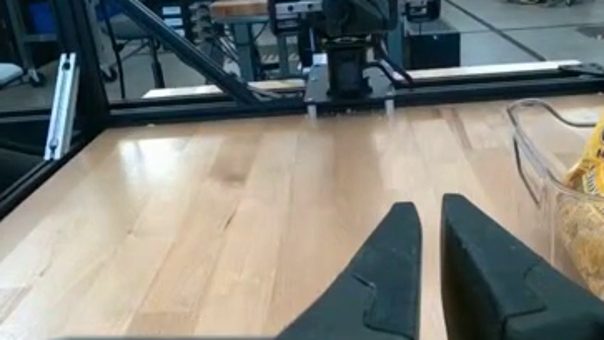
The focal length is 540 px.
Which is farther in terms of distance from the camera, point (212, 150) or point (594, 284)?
point (212, 150)

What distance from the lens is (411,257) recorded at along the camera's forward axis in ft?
0.258

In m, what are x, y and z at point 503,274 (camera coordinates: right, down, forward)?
(0.027, 0.014, 0.071)

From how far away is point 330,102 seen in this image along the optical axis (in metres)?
0.713

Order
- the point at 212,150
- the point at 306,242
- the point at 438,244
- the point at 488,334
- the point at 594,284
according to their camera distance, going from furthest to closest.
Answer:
the point at 212,150 > the point at 306,242 > the point at 594,284 > the point at 438,244 > the point at 488,334

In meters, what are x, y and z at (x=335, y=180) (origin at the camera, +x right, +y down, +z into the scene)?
(0.035, 0.010, 0.535)

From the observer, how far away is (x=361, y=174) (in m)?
0.539

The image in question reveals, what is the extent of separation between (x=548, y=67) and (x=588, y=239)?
1.759ft

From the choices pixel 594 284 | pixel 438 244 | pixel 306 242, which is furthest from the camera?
pixel 306 242

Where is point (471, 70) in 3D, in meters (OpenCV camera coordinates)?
(0.271, -0.157, 0.825)

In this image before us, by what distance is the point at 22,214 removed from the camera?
54.5 cm

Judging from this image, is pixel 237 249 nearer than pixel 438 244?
No

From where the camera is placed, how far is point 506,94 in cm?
70.0

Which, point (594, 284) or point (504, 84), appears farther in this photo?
point (504, 84)

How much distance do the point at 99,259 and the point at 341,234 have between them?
7.70 inches

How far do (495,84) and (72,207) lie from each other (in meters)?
0.536

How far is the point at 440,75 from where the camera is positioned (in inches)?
31.83

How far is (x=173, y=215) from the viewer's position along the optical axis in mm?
509

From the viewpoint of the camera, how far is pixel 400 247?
8.2 cm

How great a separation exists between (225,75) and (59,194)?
25.6 centimetres

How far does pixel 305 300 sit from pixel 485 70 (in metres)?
0.580

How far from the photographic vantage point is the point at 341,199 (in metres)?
0.497

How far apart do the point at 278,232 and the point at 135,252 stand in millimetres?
116
